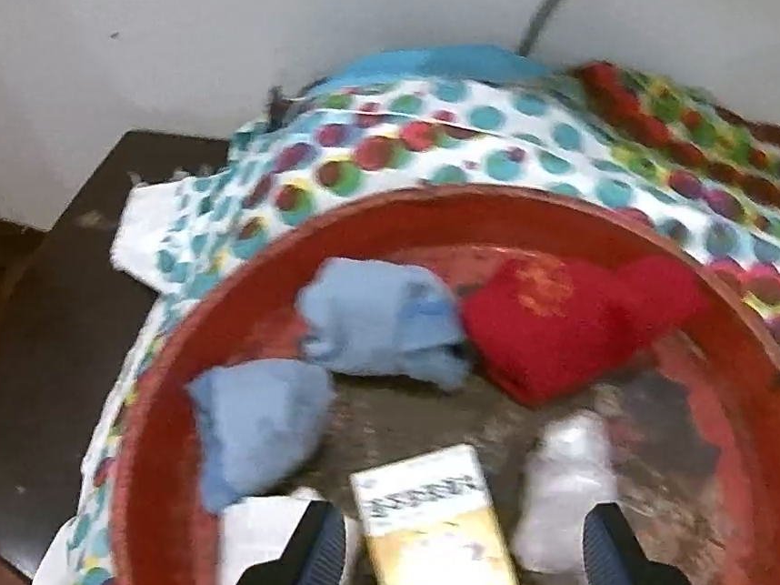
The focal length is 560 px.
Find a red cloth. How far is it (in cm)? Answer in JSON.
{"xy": [564, 323], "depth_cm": 24.1}
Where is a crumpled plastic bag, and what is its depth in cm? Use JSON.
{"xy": [568, 491], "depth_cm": 21.7}
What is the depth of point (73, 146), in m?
0.659
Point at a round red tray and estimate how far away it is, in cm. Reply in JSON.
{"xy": [715, 339], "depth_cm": 27.9}
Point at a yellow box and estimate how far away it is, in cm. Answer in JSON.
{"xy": [441, 569], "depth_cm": 20.9}
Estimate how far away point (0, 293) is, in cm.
99.5
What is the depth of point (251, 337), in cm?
28.0
